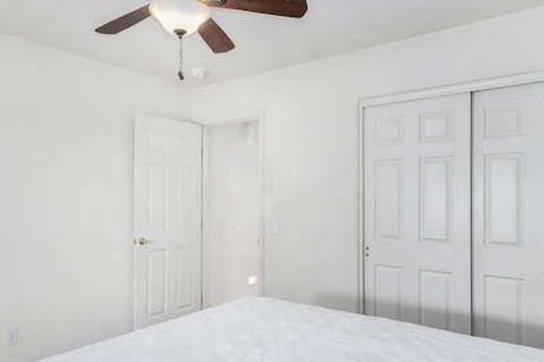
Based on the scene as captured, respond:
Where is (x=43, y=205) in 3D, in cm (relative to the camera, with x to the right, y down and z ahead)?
(-165, 18, 291)

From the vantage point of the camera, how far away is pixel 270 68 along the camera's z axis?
359cm

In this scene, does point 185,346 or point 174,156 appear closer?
point 185,346

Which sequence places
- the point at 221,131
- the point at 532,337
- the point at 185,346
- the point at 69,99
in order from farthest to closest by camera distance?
the point at 221,131 → the point at 69,99 → the point at 532,337 → the point at 185,346

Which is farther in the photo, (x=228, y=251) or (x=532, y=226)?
(x=228, y=251)

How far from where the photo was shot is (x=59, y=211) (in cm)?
300

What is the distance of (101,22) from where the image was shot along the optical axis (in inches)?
103

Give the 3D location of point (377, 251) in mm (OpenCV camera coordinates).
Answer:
(765, 521, 3101)

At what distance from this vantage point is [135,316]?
339cm

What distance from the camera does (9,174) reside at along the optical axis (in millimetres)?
2731

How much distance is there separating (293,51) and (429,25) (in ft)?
3.10

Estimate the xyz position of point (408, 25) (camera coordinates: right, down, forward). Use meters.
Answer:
(0.87, -0.99, 2.76)

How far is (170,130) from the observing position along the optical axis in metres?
3.75

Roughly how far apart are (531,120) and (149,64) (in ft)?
9.00

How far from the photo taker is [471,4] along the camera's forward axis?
8.17ft

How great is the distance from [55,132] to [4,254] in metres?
0.93

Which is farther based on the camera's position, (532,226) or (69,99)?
(69,99)

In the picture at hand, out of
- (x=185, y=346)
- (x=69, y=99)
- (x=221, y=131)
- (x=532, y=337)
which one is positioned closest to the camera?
(x=185, y=346)

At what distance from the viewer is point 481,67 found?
2725mm

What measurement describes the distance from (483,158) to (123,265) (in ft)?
9.24

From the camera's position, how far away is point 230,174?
4.48m

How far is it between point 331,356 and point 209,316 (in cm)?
75

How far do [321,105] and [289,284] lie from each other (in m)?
1.48
